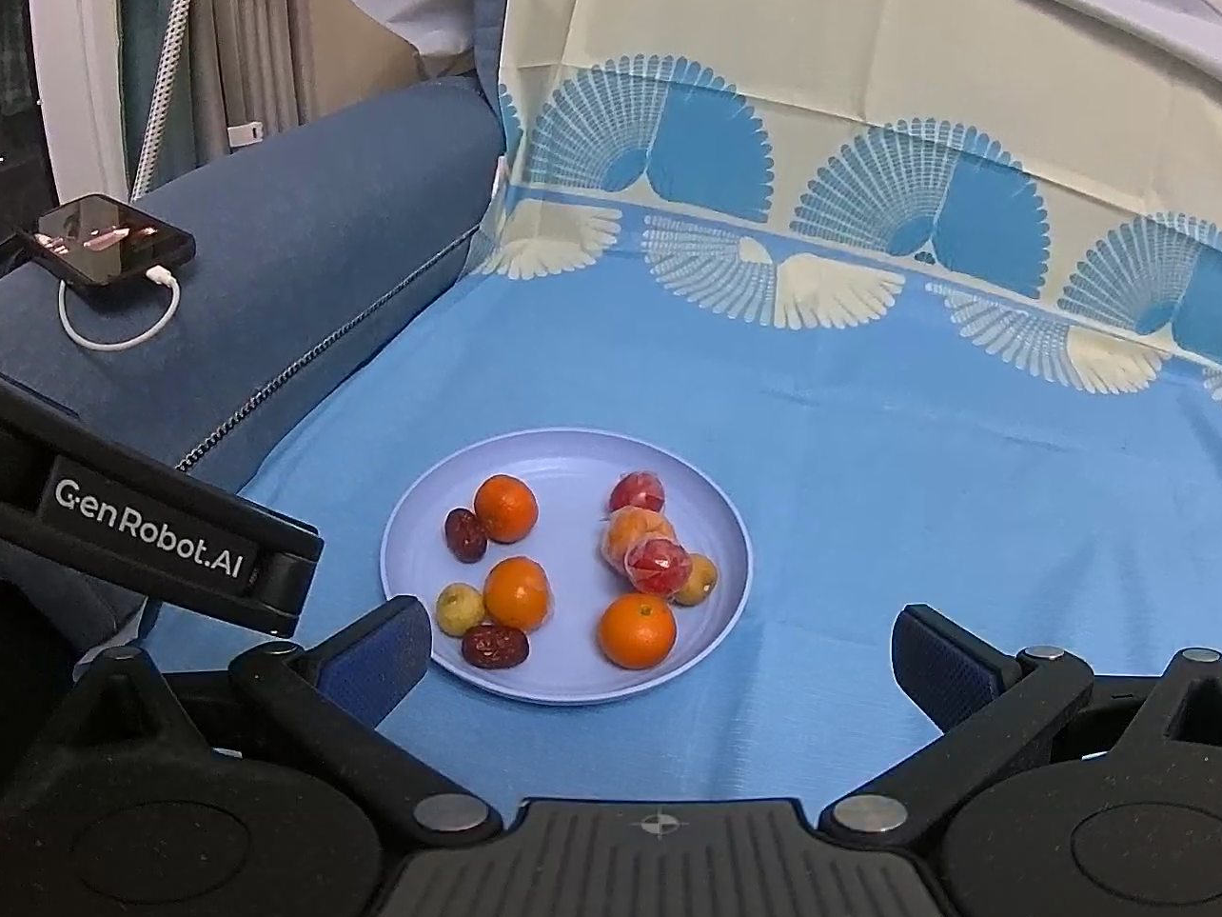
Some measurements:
The vertical direction in the picture that takes the round pale-lavender plastic plate @ (570, 468) to the orange @ (639, 632) is down.
As the camera sees it, getting the round pale-lavender plastic plate @ (570, 468) to the red fruit @ (660, 568) takes a move of 2.2 in right, 1.7 in down and 4.1 in back.
